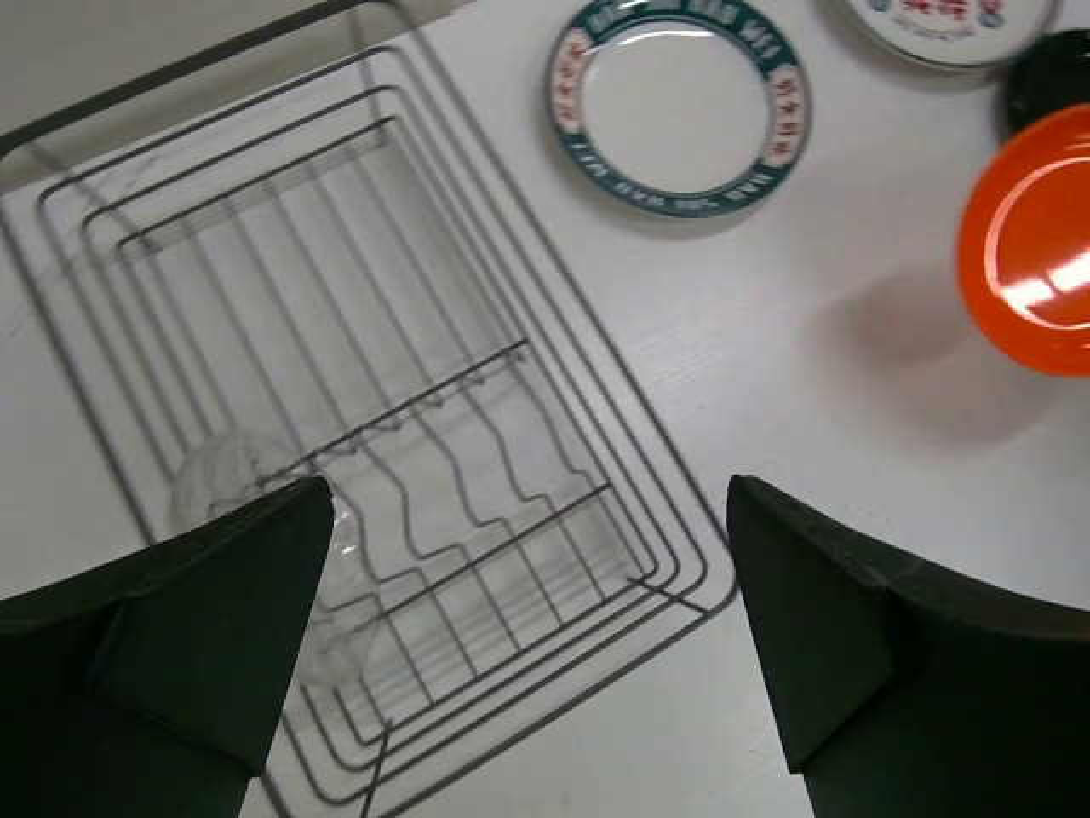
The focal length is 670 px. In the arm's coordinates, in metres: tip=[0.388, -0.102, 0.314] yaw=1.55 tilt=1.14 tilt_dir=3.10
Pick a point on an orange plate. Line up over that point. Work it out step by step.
Orange plate: at (1024, 254)
Spot straight below the gripper: (516, 557)
Offset right in the picture: about 0.287 m
Offset up in the picture: about 0.162 m
Picture right, in the arm's axes = (cos(yaw), sin(yaw)) = (cos(1.55), sin(1.55)) = (0.021, 1.000)
Picture up, in the arm's axes = (-sin(yaw), cos(yaw)) = (-1.000, 0.021)
Move = offset right * picture right + offset up * picture up = 0.287 * (0.021, 1.000) + 0.162 * (-1.000, 0.021) = (-0.156, 0.290) m
Target = tip + move = (0.388, -0.102) + (-0.156, 0.290) = (0.232, 0.188) m
Length of the move = sqrt((-0.156)^2 + 0.290^2) = 0.329 m
Already lined up (within 0.02 m)? 0.329 >= 0.02, so no
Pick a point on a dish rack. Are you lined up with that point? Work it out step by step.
Dish rack: at (312, 264)
Spot straight below the gripper: (516, 557)
Offset right in the picture: about -0.144 m
Offset up in the picture: about 0.198 m
Picture right, in the arm's axes = (cos(yaw), sin(yaw)) = (cos(1.55), sin(1.55)) = (0.021, 1.000)
Picture up, in the arm's axes = (-sin(yaw), cos(yaw)) = (-1.000, 0.021)
Move = offset right * picture right + offset up * picture up = -0.144 * (0.021, 1.000) + 0.198 * (-1.000, 0.021) = (-0.201, -0.140) m
Target = tip + move = (0.388, -0.102) + (-0.201, -0.140) = (0.187, -0.242) m
Length of the move = sqrt((-0.201)^2 + (-0.140)^2) = 0.245 m
Lined up (within 0.02 m)? 0.245 >= 0.02, so no
